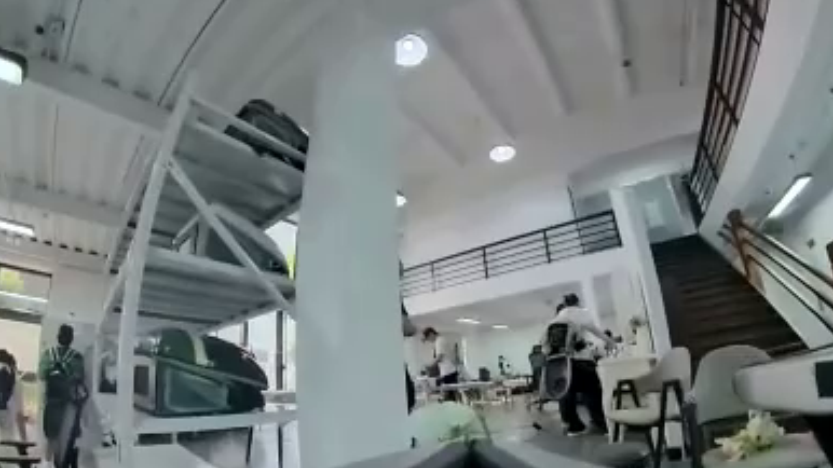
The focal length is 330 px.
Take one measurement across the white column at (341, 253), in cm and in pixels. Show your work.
Actual span ≈ 29.8 cm
Edge pixels: (298, 255), (395, 252)
Apparent span = √((395 − 298)² + (255 − 252)²) = 97 px
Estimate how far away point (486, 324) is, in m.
7.835
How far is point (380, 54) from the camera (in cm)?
120.0
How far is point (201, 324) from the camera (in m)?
1.490
